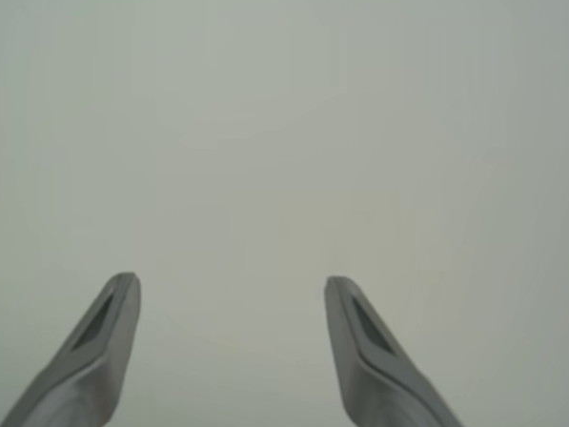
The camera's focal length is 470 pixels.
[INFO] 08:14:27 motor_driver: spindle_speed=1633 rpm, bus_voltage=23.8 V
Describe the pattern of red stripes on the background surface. There are no stripes; it's plain and pale.
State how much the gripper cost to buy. Can't tell its price from a photo.
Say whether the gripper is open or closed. It's open.
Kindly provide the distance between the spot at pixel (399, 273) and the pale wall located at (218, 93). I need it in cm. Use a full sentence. Going straight from the spot at pixel (399, 273) to the pale wall located at (218, 93) covers 28.2 centimeters.
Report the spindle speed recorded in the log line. 1633 rpm
